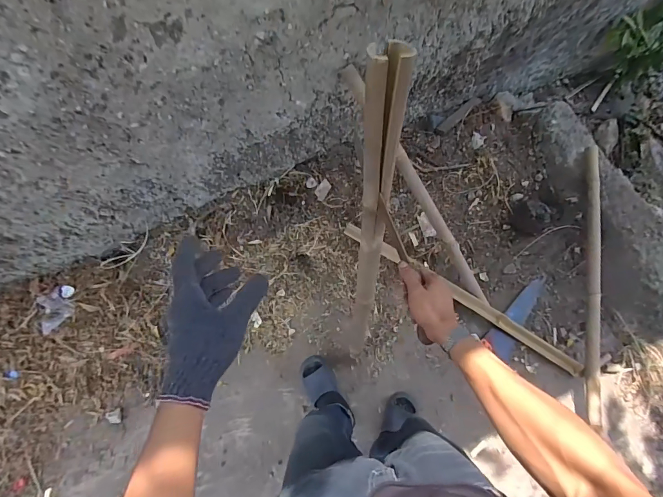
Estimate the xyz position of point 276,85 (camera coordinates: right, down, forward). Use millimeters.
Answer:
(-161, -485, 1144)

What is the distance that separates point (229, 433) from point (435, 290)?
1.169 m

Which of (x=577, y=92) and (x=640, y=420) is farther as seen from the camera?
(x=577, y=92)

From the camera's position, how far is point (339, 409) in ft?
4.169

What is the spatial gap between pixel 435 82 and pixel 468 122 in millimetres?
272

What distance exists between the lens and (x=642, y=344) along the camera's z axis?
138.3 cm

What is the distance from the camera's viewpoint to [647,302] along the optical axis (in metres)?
1.386

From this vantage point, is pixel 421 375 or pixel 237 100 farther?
pixel 421 375

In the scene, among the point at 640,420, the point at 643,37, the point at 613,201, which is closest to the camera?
the point at 640,420

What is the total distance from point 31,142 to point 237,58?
53.8cm

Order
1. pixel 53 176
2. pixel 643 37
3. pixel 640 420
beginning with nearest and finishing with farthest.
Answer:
pixel 53 176, pixel 640 420, pixel 643 37

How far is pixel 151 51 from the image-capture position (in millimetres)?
885

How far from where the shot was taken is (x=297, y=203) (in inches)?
62.40

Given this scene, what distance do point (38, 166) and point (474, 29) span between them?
4.573ft

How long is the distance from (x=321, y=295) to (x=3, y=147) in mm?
1032

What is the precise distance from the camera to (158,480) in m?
0.362

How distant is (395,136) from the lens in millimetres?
583

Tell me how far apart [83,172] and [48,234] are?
1.189ft

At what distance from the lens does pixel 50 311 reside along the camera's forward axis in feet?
4.784

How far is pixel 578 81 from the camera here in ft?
6.721

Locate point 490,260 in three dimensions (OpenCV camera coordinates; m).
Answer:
(0.668, 0.051, 1.549)

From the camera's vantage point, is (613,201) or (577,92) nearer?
(613,201)

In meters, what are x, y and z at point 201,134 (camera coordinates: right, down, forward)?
(-0.393, -0.348, 1.189)
